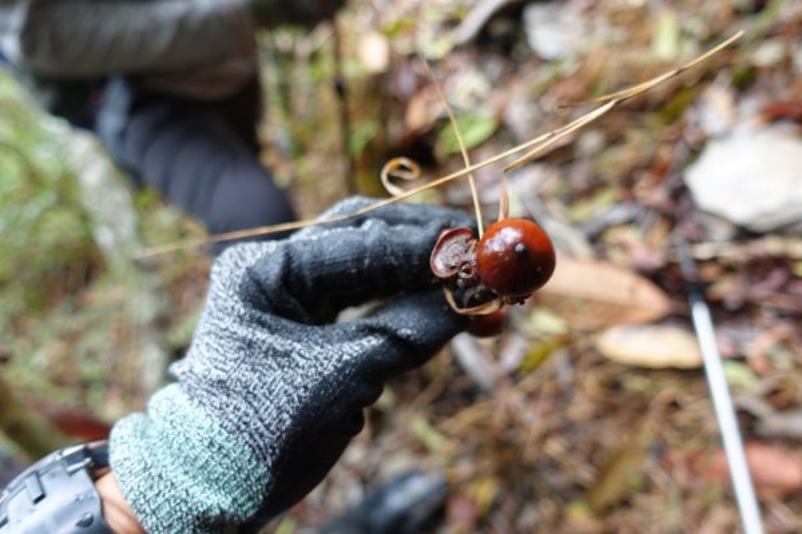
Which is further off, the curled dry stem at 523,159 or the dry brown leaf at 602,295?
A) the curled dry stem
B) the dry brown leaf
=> B) the dry brown leaf
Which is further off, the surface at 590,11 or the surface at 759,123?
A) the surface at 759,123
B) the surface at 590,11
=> B) the surface at 590,11
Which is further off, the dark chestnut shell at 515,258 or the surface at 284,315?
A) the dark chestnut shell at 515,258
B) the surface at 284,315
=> B) the surface at 284,315
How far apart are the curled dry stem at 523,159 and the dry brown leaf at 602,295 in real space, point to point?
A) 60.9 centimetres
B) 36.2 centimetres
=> B) 36.2 centimetres
